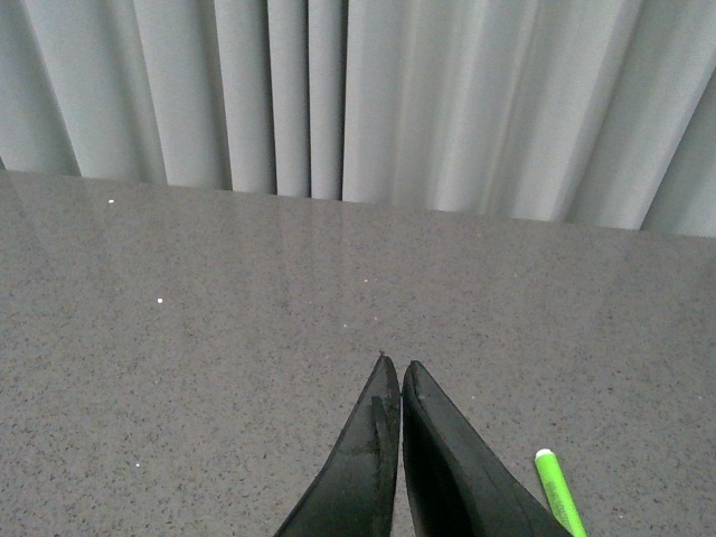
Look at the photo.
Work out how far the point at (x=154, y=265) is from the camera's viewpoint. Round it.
52 cm
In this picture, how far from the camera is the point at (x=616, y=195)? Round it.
63 cm
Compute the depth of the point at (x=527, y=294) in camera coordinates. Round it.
50 cm
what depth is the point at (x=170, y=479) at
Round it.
30 cm
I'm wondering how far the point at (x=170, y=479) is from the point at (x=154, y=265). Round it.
29 cm
